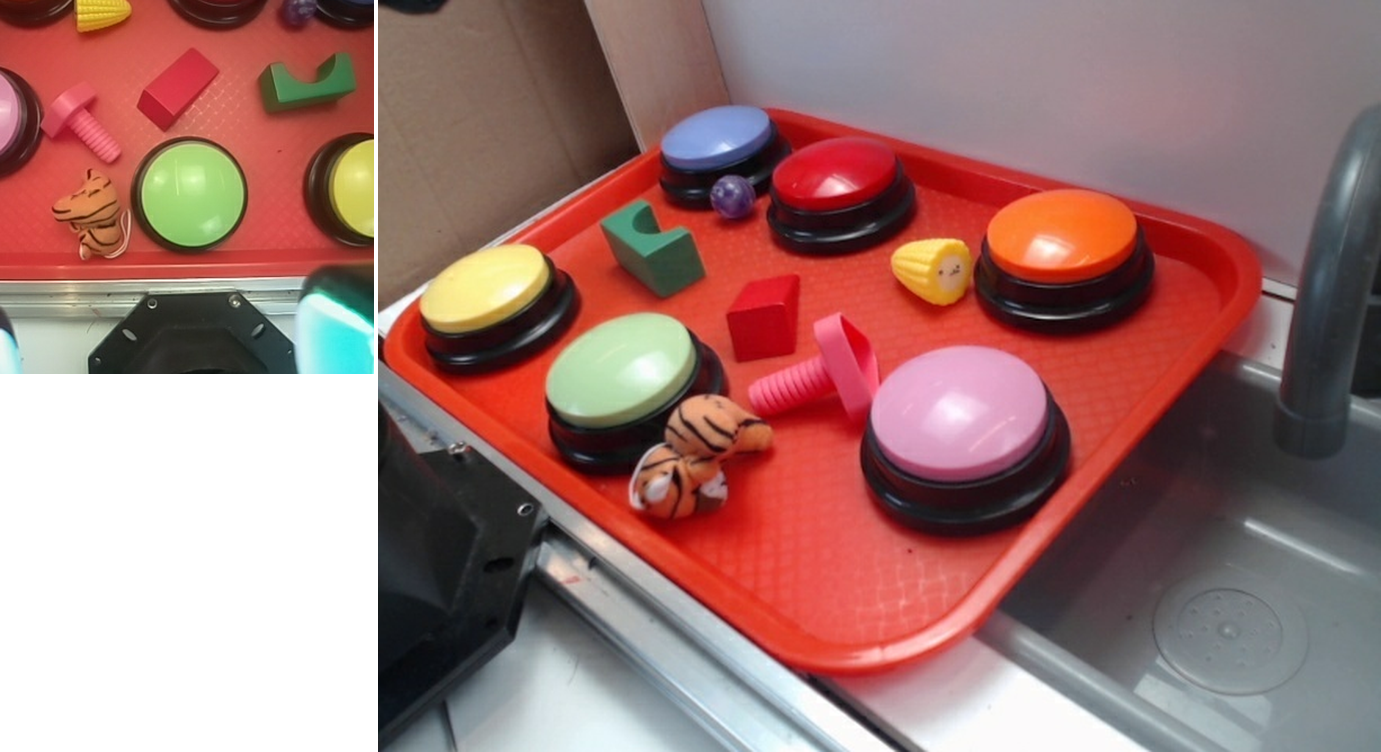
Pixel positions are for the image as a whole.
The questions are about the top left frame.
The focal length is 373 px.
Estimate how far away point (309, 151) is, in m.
0.29
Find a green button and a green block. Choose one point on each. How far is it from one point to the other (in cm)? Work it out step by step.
Green button: pixel (189, 194), depth: about 25.5 cm
Green block: pixel (306, 86), depth: about 26.2 cm
Difference in the image plane: about 11.4 cm
Depth difference = 26.2 - 25.5 = 0.7 cm
Total distance = sqrt(difference in the image plane^2 + depth difference^2) = sqrt(11.4^2 + 0.7^2) = 11.4 cm
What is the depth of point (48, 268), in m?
0.27
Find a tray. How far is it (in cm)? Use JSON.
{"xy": [180, 255], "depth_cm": 28.2}
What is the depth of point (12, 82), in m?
0.27
